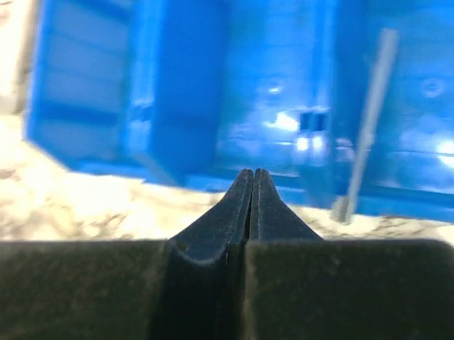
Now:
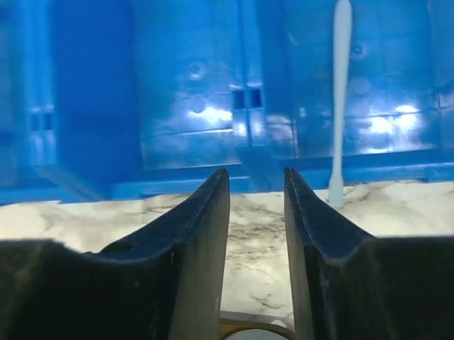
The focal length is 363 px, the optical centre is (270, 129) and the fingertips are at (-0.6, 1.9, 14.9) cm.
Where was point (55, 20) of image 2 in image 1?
[165, 31]
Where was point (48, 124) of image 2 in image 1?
[146, 116]
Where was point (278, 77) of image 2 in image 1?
[346, 104]
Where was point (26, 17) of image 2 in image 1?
[143, 24]
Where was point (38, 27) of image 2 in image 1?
[150, 35]
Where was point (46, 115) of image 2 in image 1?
[145, 108]
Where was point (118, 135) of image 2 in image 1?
[199, 134]
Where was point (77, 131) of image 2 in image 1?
[166, 125]
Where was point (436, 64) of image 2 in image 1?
out of view
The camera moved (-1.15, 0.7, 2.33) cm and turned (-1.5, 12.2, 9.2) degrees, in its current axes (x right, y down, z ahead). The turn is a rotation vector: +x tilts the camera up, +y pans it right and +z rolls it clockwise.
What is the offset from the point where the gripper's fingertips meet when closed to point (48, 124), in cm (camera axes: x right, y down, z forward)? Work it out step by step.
Same point in image 1: (146, 116)
Lens distortion: small
With the camera's turn undone = (146, 116) rotated by (1.5, -12.2, -9.2) degrees = (50, 133)
Shift in y = 133 - 124 = 9 px, too small to triangulate
Depth ≈ 25.4 cm
Right of the camera ≈ -15.7 cm
Down from the camera ≈ -0.4 cm
From the fingertips = (right, down, depth) - fingertips = (-15.7, -0.4, 25.4) - (-0.6, 1.9, 14.9) = (-15.1, -2.3, 10.5) cm
Would the fingertips close on that exact spot? no
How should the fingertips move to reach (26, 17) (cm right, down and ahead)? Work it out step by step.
Same point in image 1: (143, 24)
Lens distortion: too large to triangulate
Depth ≈ 26.0 cm
Right of the camera ≈ -17.8 cm
Down from the camera ≈ -8.2 cm
From the fingertips = (right, down, depth) - fingertips = (-17.8, -8.2, 26.0) - (-0.6, 1.9, 14.9) = (-17.2, -10.1, 11.1) cm
Would the fingertips close on that exact spot? no
